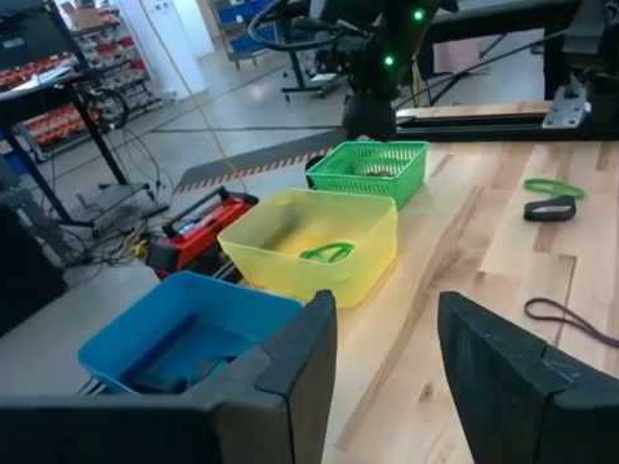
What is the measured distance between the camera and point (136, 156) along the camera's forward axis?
4.350m

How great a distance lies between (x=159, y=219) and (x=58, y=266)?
0.654 m

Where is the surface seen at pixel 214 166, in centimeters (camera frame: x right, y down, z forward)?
(-78.9, -55.0, 362.9)

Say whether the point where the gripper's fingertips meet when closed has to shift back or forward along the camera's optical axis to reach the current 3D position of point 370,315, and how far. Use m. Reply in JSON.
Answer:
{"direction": "forward", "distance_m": 0.304}

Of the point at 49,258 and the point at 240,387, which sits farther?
the point at 49,258

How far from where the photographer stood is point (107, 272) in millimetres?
2546

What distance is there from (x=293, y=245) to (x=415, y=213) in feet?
0.550

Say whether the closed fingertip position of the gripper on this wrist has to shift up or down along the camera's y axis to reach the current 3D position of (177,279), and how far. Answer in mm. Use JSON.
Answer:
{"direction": "down", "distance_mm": 29}

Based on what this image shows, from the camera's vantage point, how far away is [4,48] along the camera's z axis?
266.6cm

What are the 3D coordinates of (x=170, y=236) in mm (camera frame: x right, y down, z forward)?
(-558, 19, 1761)

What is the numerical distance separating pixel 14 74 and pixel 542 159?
10.591 ft

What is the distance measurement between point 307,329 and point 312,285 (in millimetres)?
353

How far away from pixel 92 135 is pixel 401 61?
10.677 ft

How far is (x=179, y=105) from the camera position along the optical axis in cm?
587.0

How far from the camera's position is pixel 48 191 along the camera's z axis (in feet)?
9.686

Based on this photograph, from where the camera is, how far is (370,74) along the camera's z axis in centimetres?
47.2

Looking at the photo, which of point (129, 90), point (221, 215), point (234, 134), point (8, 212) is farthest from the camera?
point (129, 90)

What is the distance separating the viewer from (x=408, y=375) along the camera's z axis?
1.109 feet

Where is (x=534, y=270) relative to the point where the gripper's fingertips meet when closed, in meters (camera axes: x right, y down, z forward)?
(0.202, 0.018, 0.285)

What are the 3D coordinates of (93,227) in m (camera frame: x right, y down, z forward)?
(-1.464, -0.030, 2.998)

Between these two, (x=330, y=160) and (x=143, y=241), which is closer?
(x=330, y=160)

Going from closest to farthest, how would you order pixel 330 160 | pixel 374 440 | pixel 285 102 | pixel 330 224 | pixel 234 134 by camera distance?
pixel 374 440 < pixel 330 224 < pixel 330 160 < pixel 234 134 < pixel 285 102

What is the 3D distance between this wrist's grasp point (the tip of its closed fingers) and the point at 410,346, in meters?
0.277

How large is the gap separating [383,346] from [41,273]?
2528 millimetres

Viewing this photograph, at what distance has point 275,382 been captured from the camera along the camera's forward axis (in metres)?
0.063

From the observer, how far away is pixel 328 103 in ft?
14.062

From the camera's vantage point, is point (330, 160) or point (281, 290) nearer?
point (281, 290)
